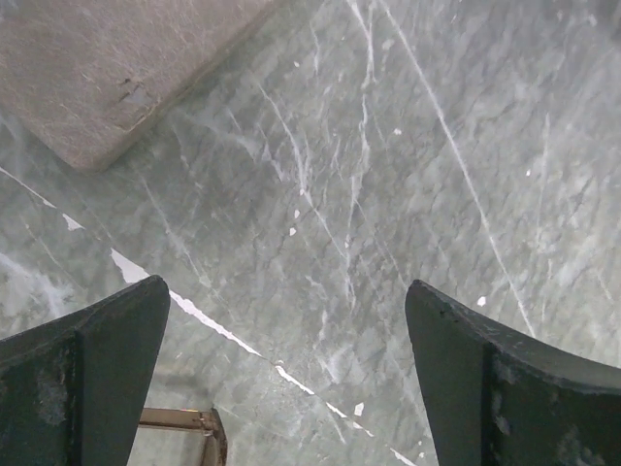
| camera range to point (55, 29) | 6.9 inches |
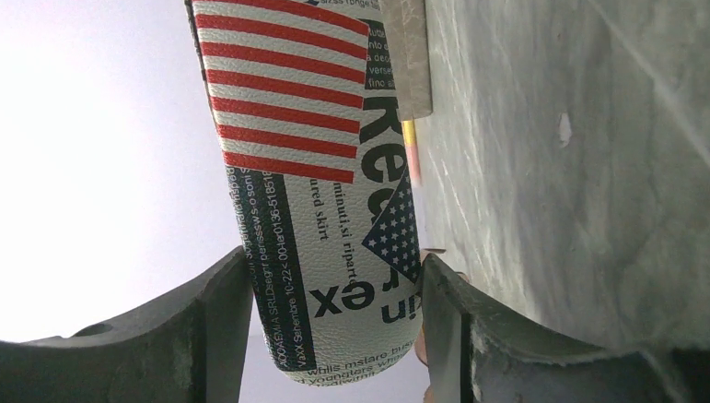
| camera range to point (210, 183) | 25.6 inches |
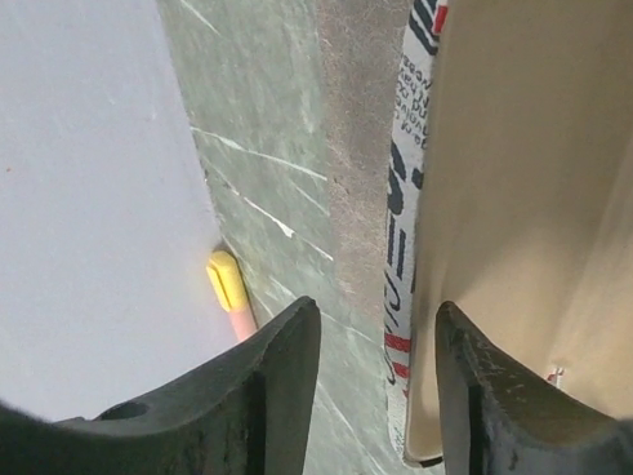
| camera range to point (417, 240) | 4.1 inches |
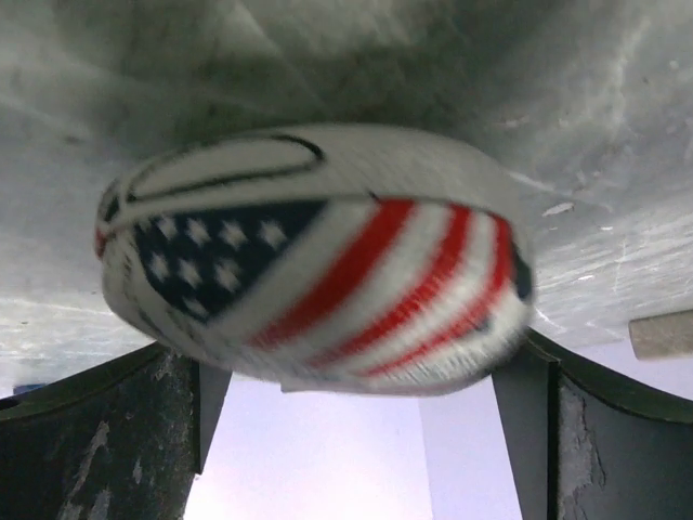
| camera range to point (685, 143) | 3.2 inches |
